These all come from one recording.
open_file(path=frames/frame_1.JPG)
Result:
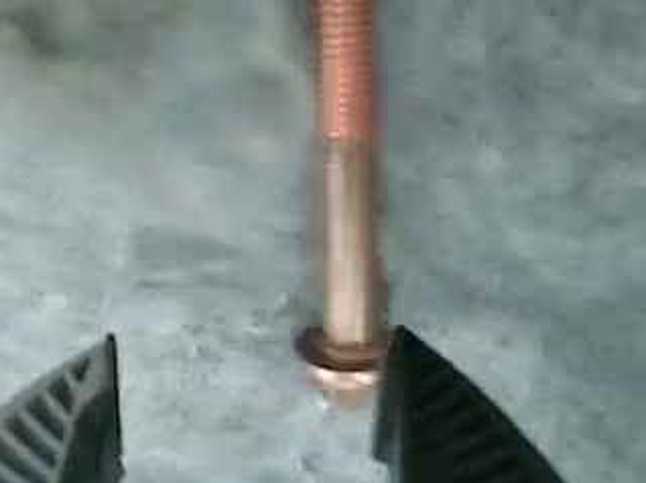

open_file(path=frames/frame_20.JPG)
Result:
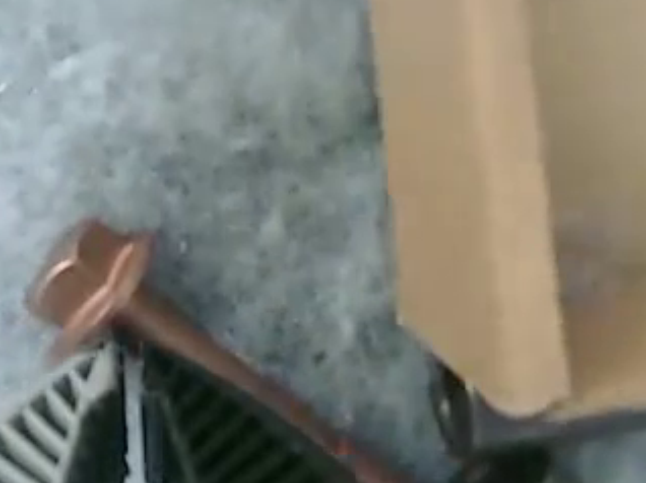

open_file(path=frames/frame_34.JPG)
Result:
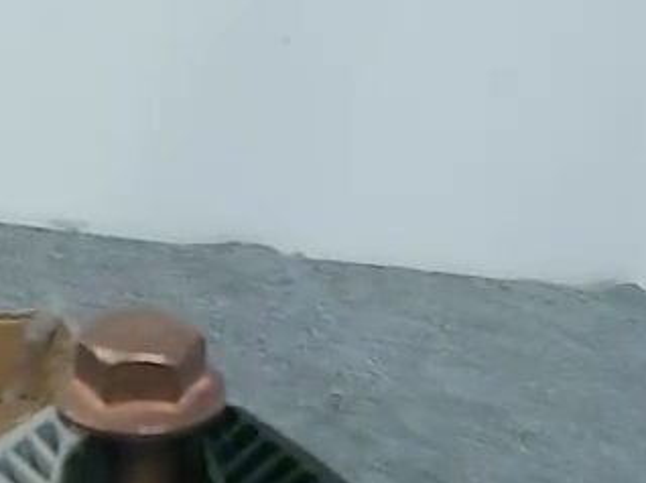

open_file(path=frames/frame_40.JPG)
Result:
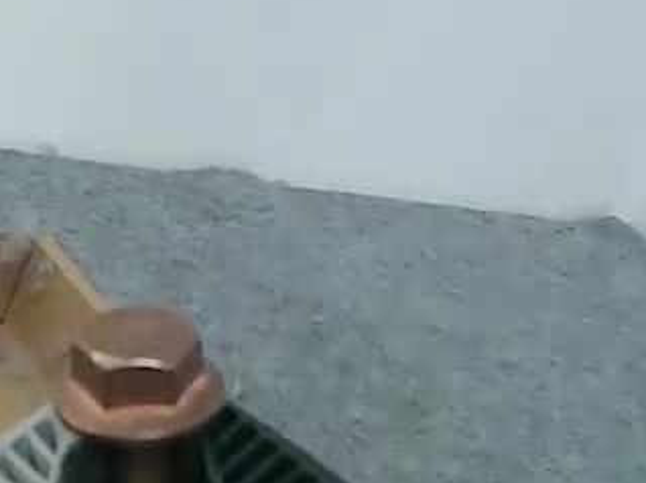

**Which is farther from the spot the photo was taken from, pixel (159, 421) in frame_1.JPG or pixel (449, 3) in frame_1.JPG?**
Checking pixel (159, 421) in frame_1.JPG against pixel (449, 3) in frame_1.JPG, the farther from the camera turns out to be pixel (159, 421) in frame_1.JPG.

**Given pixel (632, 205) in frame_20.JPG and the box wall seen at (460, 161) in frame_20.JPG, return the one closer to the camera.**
Comparing pixel (632, 205) in frame_20.JPG with the box wall seen at (460, 161) in frame_20.JPG, the nearer to the camera is the box wall seen at (460, 161) in frame_20.JPG.

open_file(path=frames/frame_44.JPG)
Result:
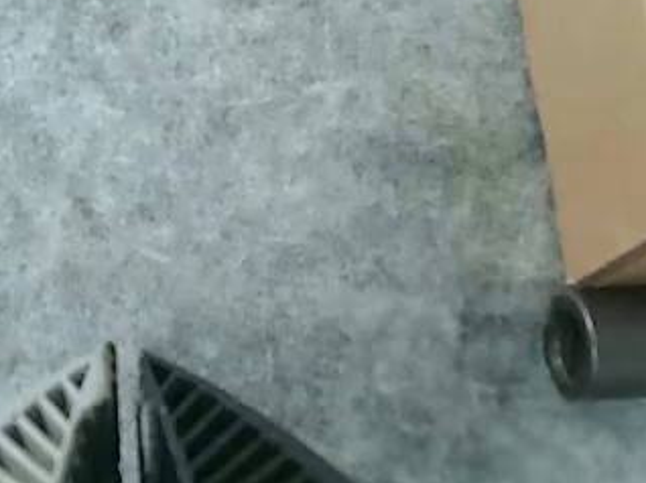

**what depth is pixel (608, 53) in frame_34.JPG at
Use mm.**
The estimated depth of pixel (608, 53) in frame_34.JPG from the camera is 702mm.

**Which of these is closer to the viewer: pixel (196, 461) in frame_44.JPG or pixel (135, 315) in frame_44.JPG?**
Of pixel (196, 461) in frame_44.JPG and pixel (135, 315) in frame_44.JPG, nearest the camera position is pixel (196, 461) in frame_44.JPG.

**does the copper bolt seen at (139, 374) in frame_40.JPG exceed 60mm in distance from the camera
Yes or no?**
yes

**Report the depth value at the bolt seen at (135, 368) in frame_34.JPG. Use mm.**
The distance from the camera to the bolt seen at (135, 368) in frame_34.JPG is 111mm.

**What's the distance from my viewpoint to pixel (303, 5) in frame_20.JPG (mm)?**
Relative to the camera, pixel (303, 5) in frame_20.JPG sits at a depth of 133mm.

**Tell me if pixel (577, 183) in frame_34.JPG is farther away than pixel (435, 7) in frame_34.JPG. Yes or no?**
yes

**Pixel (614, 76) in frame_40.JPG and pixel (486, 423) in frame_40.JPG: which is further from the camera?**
When pixel (614, 76) in frame_40.JPG and pixel (486, 423) in frame_40.JPG are compared by camera distance, the farther is pixel (614, 76) in frame_40.JPG.

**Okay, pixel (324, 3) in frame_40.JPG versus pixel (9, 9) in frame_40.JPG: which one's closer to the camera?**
Looking at pixel (324, 3) in frame_40.JPG and pixel (9, 9) in frame_40.JPG, what sits nearer the lens is pixel (9, 9) in frame_40.JPG.

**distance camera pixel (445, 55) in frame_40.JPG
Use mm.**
The range from the camera to pixel (445, 55) in frame_40.JPG is 661mm.

